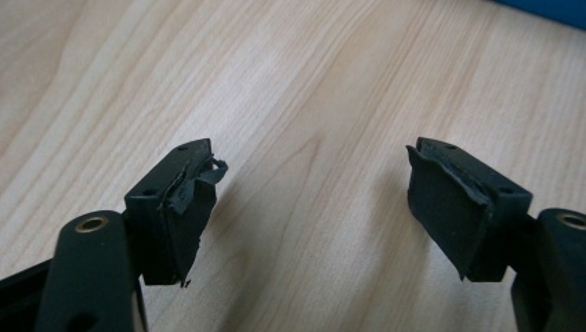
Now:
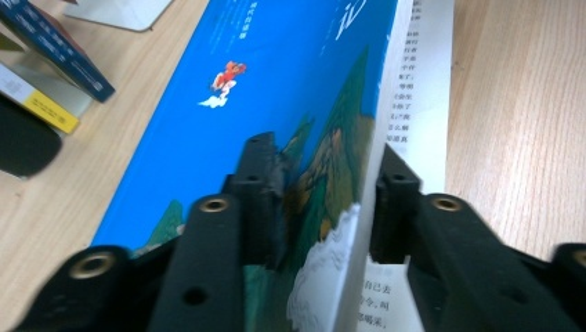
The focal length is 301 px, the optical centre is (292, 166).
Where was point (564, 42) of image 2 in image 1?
out of view
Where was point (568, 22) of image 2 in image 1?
out of view
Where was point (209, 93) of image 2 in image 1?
out of view
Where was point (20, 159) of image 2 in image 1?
out of view
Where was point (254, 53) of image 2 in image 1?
out of view
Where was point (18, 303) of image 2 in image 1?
out of view
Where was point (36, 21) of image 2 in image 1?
out of view
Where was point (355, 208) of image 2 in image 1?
moved
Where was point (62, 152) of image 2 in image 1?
out of view
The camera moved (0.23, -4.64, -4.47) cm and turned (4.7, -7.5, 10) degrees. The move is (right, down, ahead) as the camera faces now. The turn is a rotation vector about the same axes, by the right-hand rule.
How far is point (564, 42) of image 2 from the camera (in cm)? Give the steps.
Same point in image 1: out of view, so can't triangulate
Depth by eye ≈ 18.0 cm
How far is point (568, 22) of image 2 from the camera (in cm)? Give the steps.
Same point in image 1: out of view, so can't triangulate
Depth by eye ≈ 18.5 cm
